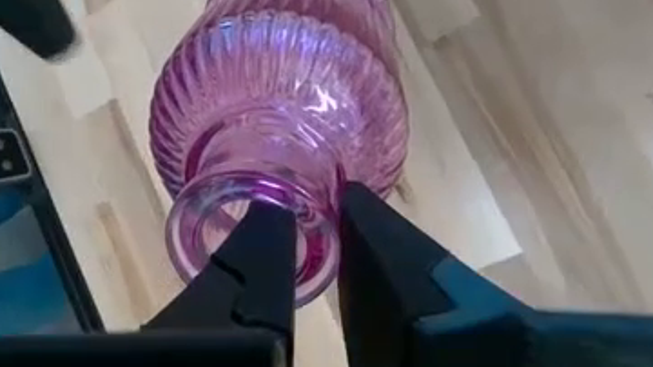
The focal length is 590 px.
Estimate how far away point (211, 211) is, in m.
0.107
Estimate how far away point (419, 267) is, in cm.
7.2
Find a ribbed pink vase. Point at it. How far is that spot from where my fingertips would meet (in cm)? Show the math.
Where the fingertips would meet: pixel (315, 212), depth ≈ 10.9 cm
Ribbed pink vase: pixel (278, 106), depth ≈ 12.3 cm
Ahead = object depth − fingertip depth = 12.3 − 10.9 = 1.4 cm
Right of the fingertips ≈ -0.6 cm
Down from the fingertips ≈ -2.0 cm
Straight-line distance = √(ahead² + right² + down²) = √(1.4² + (-0.6)² + (-2.0)²) = 2.5 cm
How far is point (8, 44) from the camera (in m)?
0.507
